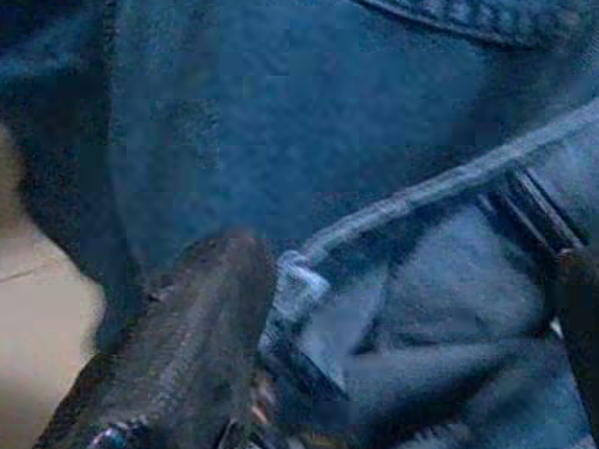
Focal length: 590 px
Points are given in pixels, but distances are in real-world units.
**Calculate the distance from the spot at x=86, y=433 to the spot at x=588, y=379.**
69 millimetres

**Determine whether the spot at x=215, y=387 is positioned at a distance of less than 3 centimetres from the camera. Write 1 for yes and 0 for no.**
0

